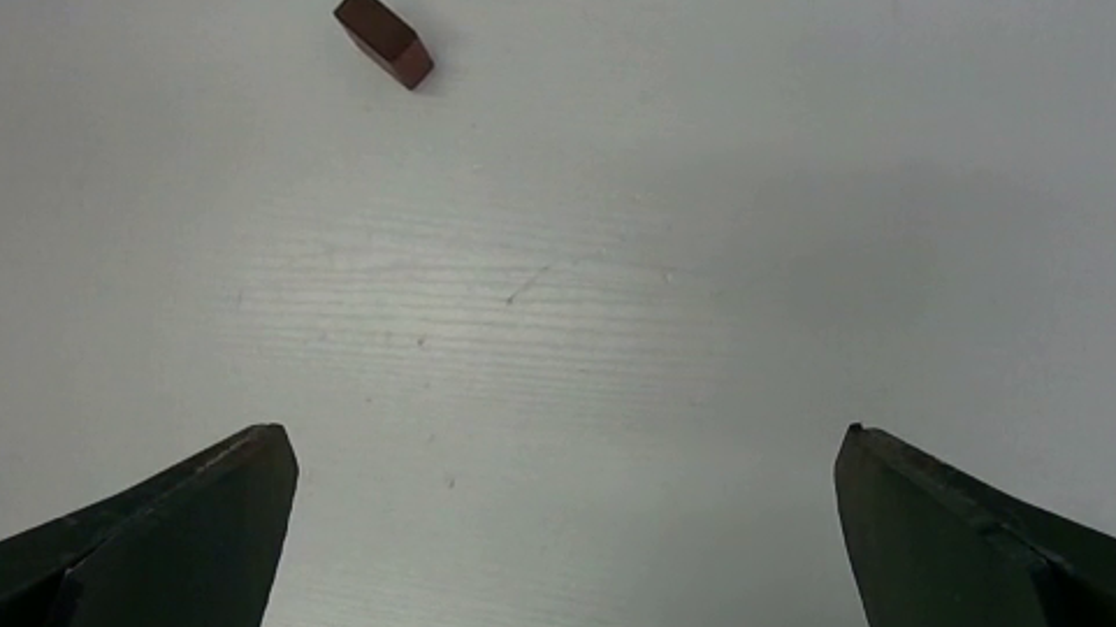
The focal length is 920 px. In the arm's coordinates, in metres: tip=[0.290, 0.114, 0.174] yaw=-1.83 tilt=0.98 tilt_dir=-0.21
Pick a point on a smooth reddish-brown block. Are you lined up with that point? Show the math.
Smooth reddish-brown block: at (372, 26)
Spot straight below the gripper: (605, 437)
Offset right in the picture ≈ -0.077 m
Offset up in the picture ≈ 0.141 m
Picture right, in the arm's axes = (cos(yaw), sin(yaw)) = (cos(-1.83), sin(-1.83)) = (-0.256, -0.967)
Picture up, in the arm's axes = (-sin(yaw), cos(yaw)) = (0.967, -0.256)
Move = offset right × picture right + offset up × picture up = -0.077 × (-0.256, -0.967) + 0.141 × (0.967, -0.256) = (0.156, 0.038) m
New position = tip + move = (0.290, 0.114) + (0.156, 0.038) = (0.446, 0.152) m
Length of the move = √(0.156² + 0.038²) = 0.161 m
Lined up (within 0.02 m)? 0.161 ≥ 0.02, so no
